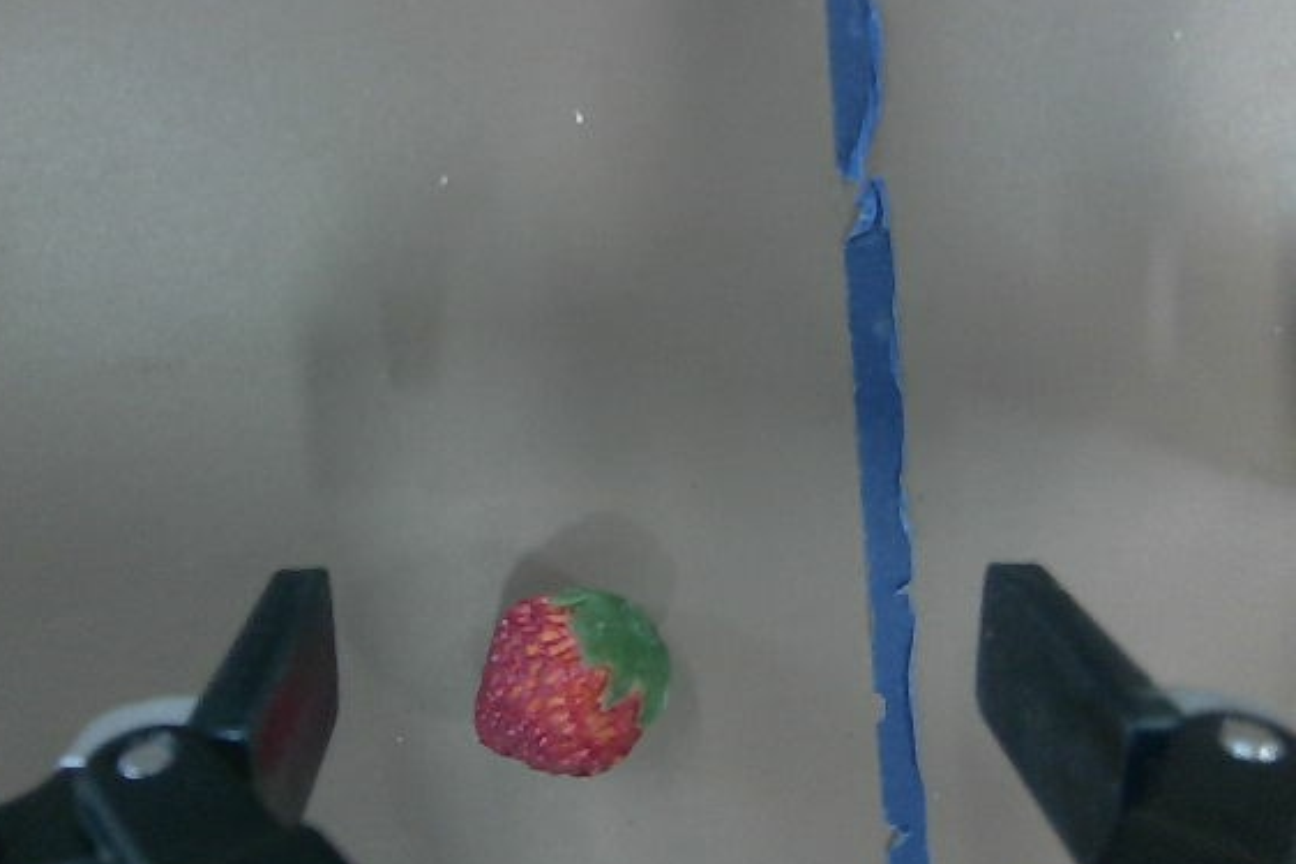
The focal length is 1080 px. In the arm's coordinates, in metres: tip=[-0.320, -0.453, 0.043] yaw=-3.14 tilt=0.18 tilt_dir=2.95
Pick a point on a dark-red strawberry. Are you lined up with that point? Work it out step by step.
Dark-red strawberry: pixel (575, 676)
Going straight down, the gripper lands at: (600, 487)
Offset right in the picture ≈ -0.009 m
Offset up in the picture ≈ -0.024 m
Picture right, in the arm's axes = (cos(yaw), sin(yaw)) = (cos(-3.14), sin(-3.14)) = (-1.000, -0.002)
Picture up, in the arm's axes = (-sin(yaw), cos(yaw)) = (0.002, -1.000)
Move = offset right × picture right + offset up × picture up = -0.009 × (-1.000, -0.002) + (-0.024) × (0.002, -1.000) = (0.009, 0.024) m
Goal = tip + move = (-0.320, -0.453) + (0.009, 0.024) = (-0.311, -0.429) m
Distance to move = √(0.009² + 0.024²) = 0.026 m
Lined up (within 0.02 m)? 0.026 ≥ 0.02, so no
